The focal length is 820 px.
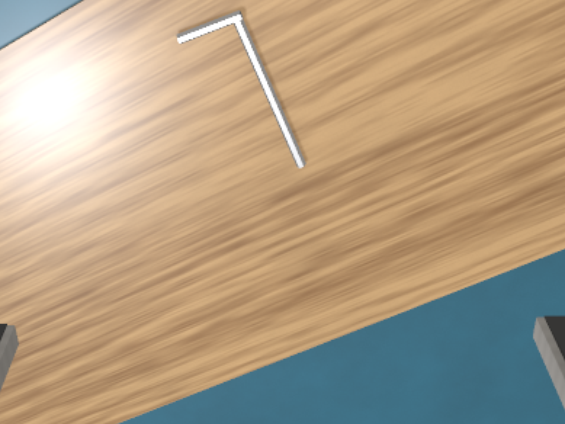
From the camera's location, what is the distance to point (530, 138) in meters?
0.382

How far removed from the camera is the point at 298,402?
48.4 cm

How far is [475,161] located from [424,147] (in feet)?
0.084

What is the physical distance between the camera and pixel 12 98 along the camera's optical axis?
1.239 feet

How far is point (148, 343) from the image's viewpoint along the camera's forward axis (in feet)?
1.504

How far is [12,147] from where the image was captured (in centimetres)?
39.2

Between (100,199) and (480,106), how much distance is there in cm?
18.9

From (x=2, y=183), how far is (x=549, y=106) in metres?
0.265

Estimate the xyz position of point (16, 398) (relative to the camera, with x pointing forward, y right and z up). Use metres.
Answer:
(0.486, -0.159, -0.112)

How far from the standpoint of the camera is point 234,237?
0.417 meters

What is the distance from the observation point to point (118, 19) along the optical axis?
35.5cm

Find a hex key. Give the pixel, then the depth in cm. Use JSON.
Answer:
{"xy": [257, 68], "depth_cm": 36.2}

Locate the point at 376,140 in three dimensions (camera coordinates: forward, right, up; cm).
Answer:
(38.4, 4.4, 3.4)

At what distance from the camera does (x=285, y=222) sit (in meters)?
0.411

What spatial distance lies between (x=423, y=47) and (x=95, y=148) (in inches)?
6.33
